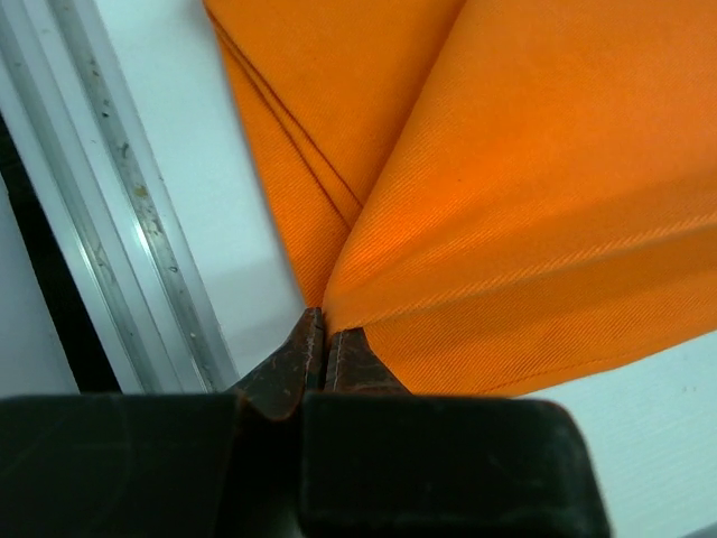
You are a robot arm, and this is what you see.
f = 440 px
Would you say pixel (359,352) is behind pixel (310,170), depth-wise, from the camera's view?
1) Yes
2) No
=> 2) No
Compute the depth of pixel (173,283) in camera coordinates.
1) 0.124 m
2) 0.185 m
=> 2) 0.185 m
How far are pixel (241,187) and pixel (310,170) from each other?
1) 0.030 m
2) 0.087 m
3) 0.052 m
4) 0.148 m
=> 1) 0.030 m
